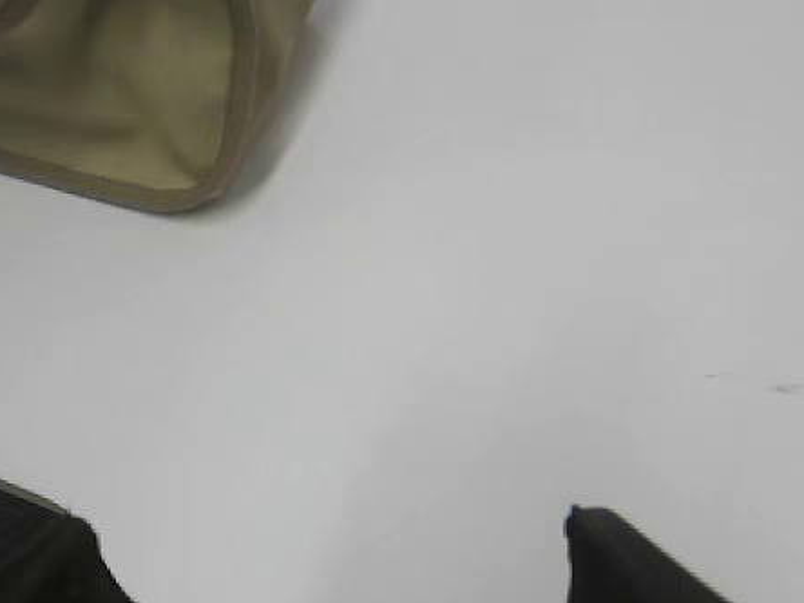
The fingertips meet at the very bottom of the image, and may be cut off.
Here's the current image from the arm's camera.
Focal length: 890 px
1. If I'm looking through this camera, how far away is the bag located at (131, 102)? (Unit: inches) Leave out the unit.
14.0
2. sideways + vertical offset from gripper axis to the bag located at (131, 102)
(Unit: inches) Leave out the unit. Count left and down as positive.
[+3.0, -1.3]
